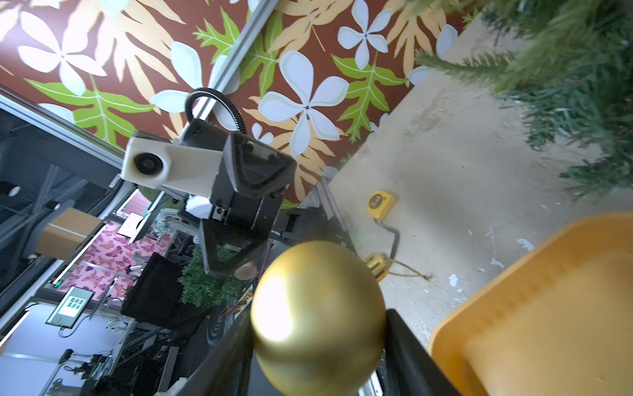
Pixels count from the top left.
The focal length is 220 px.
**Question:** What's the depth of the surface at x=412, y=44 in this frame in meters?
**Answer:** 0.628 metres.

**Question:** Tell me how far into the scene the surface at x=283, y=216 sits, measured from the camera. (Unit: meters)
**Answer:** 0.459 metres.

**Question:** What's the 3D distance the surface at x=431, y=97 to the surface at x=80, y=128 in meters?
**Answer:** 0.880 metres.

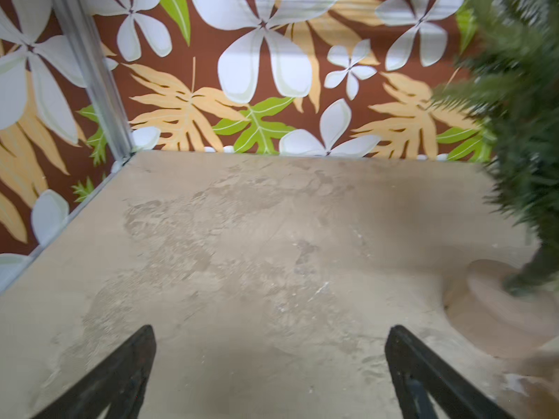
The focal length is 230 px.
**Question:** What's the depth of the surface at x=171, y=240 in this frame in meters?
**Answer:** 0.323 metres.

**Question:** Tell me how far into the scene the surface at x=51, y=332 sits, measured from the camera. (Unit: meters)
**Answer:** 0.228 metres.

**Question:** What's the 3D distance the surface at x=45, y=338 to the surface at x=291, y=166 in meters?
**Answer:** 0.414 metres.

